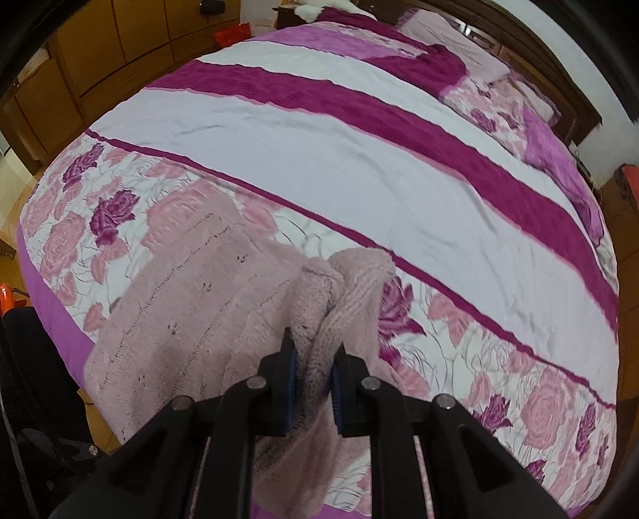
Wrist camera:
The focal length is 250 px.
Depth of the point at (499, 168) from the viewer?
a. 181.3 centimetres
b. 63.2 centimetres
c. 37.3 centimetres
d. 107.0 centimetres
c

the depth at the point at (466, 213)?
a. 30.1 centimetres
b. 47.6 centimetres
a

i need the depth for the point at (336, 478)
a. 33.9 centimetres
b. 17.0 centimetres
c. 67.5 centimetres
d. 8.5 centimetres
b

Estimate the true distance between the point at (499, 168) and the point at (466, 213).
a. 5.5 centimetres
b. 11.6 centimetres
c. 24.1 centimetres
c

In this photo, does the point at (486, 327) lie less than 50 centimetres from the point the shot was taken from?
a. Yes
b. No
a

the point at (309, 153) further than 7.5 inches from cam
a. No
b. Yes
b

